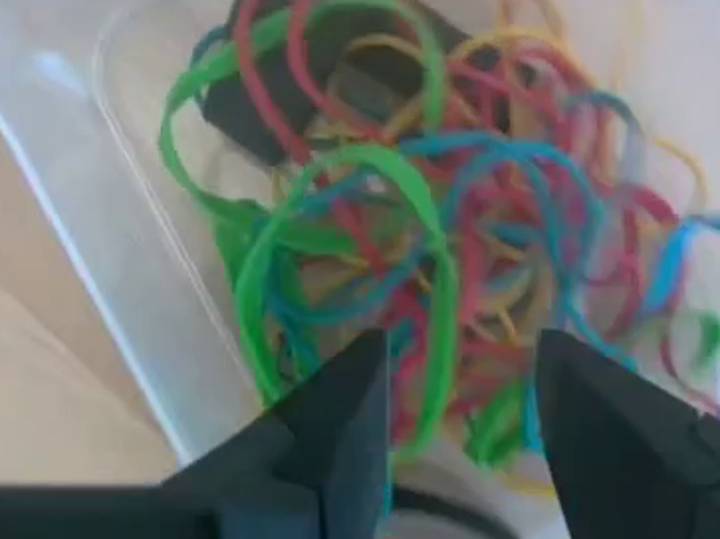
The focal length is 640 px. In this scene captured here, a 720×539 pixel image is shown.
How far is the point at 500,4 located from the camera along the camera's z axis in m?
0.17

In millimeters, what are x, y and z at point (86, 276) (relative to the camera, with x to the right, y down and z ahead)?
(-67, 2, 161)

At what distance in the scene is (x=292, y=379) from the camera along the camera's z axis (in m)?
0.16

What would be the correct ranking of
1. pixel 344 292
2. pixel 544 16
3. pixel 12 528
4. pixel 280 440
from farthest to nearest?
pixel 544 16 > pixel 344 292 > pixel 280 440 > pixel 12 528

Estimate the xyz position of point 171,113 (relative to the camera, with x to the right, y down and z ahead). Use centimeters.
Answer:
(-4.4, -3.7, 15.5)

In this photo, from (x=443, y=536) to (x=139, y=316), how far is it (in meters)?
0.10

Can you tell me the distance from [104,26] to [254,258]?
7.3 cm

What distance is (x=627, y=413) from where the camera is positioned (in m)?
0.07

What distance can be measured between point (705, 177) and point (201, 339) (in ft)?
0.47

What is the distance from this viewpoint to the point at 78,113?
0.532 ft

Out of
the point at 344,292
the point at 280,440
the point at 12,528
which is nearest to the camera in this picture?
the point at 12,528

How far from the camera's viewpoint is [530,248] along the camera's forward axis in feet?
0.49

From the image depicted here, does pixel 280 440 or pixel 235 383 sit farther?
pixel 235 383

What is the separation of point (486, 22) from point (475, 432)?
0.355 feet

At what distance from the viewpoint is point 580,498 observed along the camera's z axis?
0.09 metres

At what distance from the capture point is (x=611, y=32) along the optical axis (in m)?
0.18

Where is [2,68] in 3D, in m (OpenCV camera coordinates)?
(-0.087, -0.049, 0.161)

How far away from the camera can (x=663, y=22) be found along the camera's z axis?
178 millimetres

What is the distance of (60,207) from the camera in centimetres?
16.1

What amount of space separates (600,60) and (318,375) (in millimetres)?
135

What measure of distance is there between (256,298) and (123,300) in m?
0.04

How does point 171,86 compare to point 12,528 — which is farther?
point 171,86
